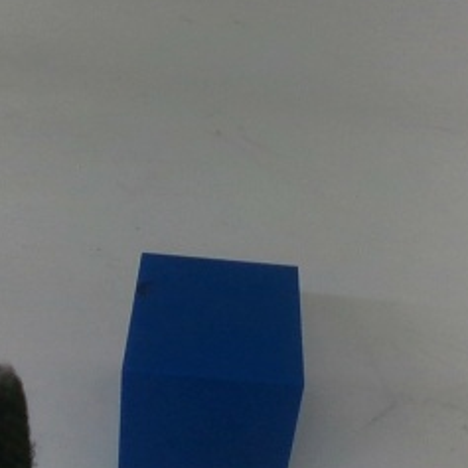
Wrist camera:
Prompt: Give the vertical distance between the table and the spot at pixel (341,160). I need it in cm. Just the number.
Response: 0

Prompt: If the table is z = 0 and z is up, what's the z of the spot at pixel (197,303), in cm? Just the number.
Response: 5

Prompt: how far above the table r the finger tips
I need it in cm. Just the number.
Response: 13

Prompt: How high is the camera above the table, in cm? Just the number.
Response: 23

